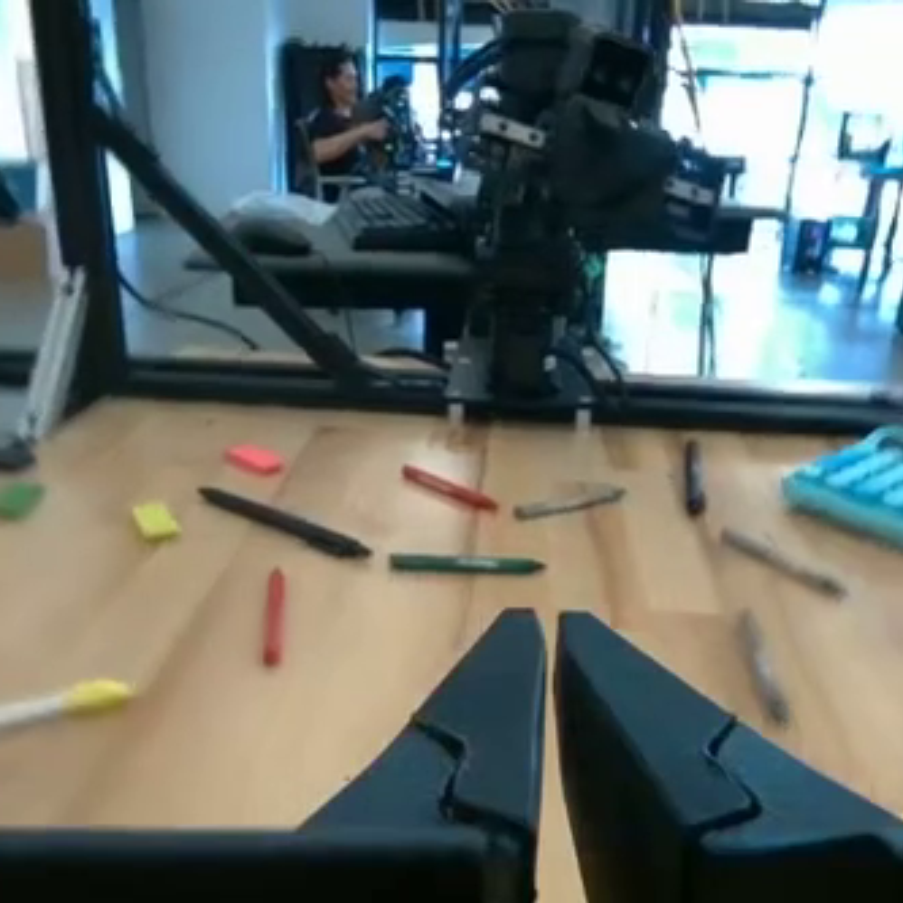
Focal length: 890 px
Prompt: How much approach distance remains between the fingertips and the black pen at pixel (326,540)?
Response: Looking down the gripper's axis, the fingertips are behind the black pen at pixel (326,540) by 37.4 centimetres.

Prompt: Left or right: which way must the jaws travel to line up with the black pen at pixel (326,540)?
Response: To line up with the black pen at pixel (326,540), the gripper must shift left.

